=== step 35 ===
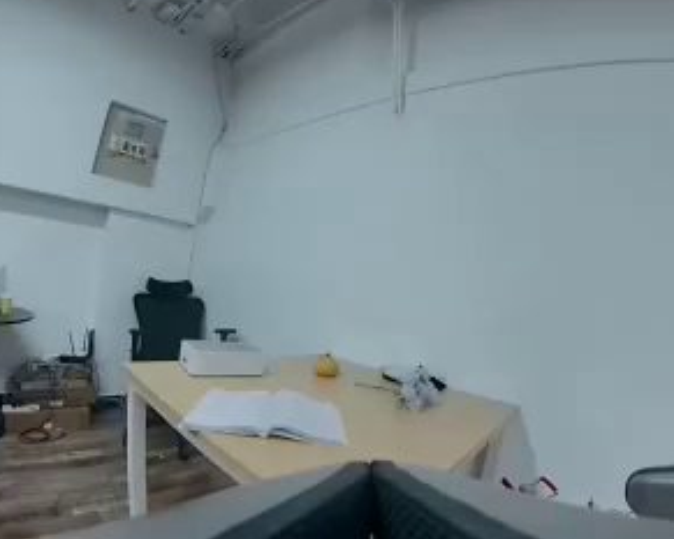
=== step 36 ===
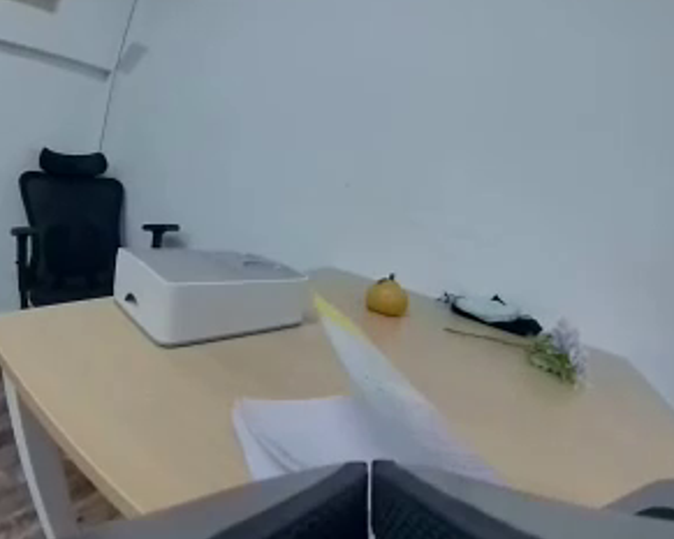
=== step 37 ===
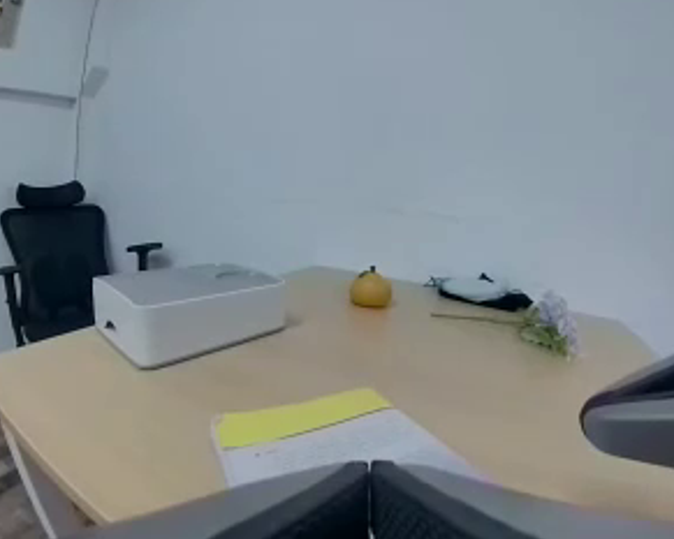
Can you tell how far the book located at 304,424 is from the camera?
0.31 metres
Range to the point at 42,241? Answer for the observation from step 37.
1.42 metres
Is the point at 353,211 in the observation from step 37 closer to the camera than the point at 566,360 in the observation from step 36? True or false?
False
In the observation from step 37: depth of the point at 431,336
0.63 metres
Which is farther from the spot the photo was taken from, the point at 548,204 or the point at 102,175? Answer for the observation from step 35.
The point at 102,175
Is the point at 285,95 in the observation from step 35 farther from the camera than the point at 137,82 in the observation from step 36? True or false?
True
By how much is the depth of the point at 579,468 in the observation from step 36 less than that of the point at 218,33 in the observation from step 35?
2.31 metres
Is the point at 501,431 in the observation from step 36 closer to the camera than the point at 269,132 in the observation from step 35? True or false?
True
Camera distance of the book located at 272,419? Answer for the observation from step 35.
0.74 metres
